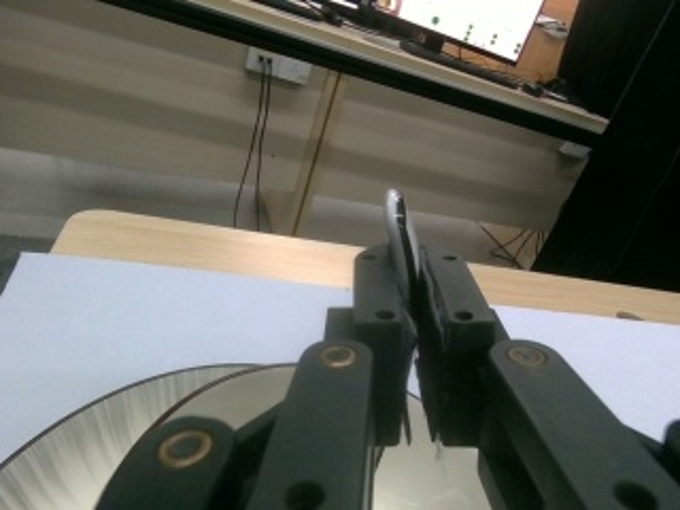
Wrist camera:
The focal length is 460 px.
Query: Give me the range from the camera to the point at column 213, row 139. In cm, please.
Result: Around 128.5 centimeters
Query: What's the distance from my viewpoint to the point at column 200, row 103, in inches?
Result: Around 48.4 inches
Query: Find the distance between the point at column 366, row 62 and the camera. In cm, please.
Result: Around 94.2 centimeters
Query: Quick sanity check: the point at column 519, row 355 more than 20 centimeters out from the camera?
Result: No
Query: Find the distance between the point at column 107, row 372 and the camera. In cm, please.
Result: Around 22.0 centimeters
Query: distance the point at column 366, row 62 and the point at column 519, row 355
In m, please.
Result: Around 0.964 meters
